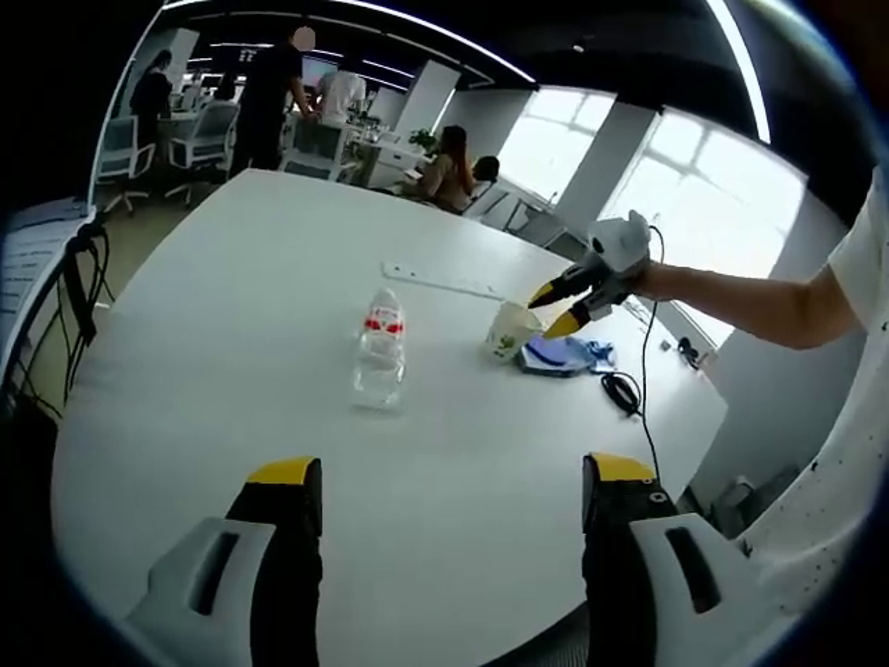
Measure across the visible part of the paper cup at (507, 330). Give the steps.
Physical size ≈ 6.1 cm
Edge pixels: (495, 318), (522, 345)
Size in pixels = √((522 - 495)² + (345 - 318)²) = 38 px
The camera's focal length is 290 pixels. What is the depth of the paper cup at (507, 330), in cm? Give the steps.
Distance = focal length × physical size / size in pixels = 290 × 6.1 / 38 = 46.6 cm
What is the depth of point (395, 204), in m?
0.929
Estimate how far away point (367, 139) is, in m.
2.501
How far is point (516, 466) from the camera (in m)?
0.320
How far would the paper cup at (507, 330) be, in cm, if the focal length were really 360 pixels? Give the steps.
Distance = focal length × physical size / size in pixels = 360 × 6.1 / 38 = 57.8 cm
